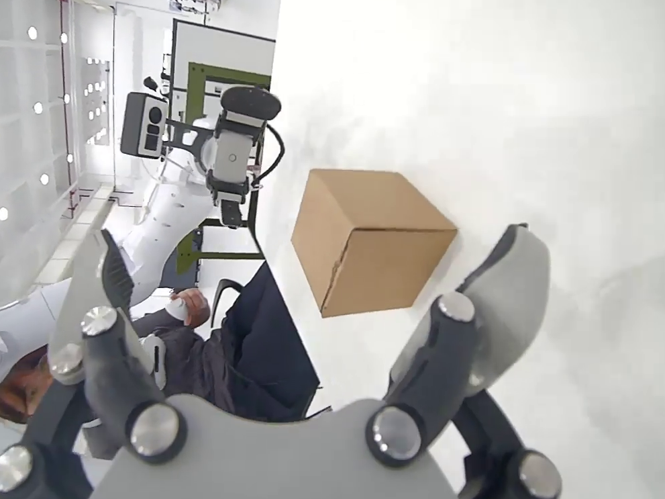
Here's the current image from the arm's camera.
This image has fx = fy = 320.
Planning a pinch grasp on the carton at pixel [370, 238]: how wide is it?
around 12.7 cm

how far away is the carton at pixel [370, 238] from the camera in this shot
around 20.3 cm

